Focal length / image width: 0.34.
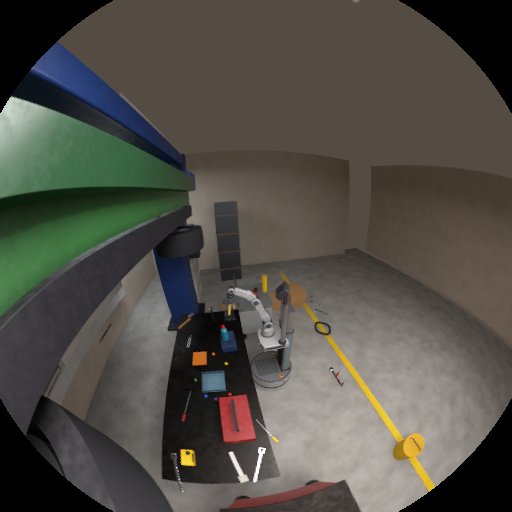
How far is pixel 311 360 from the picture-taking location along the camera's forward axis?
2371 mm

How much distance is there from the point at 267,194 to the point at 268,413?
17.941 ft

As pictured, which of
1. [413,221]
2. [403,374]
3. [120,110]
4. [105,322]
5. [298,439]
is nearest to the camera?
[120,110]

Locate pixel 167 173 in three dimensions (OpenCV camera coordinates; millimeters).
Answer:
(-596, -555, 995)

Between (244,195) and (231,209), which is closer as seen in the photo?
(231,209)

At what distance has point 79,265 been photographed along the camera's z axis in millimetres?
286

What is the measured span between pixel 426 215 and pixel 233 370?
21.697 ft

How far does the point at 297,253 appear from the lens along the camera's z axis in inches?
248.67

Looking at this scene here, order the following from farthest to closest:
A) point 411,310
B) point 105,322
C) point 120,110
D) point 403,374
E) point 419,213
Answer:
point 419,213 → point 411,310 → point 105,322 → point 403,374 → point 120,110

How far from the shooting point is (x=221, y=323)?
2.186 m

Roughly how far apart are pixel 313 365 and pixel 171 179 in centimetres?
295.3

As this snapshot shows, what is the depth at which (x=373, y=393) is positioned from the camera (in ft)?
5.090

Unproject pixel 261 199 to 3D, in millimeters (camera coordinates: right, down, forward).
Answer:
(174, -1791, 5401)

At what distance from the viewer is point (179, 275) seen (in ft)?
9.363

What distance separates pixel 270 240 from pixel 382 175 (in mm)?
5327

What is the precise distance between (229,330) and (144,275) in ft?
12.720

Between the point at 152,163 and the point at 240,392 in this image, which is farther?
the point at 240,392

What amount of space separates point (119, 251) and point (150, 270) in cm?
539.3

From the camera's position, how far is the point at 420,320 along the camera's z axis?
2.586 metres

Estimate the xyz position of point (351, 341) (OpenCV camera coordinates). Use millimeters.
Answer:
(1722, 1542, 2603)

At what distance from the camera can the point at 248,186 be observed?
16.994 ft

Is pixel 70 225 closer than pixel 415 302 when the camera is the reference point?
Yes

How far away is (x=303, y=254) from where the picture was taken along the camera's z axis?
638.2 centimetres
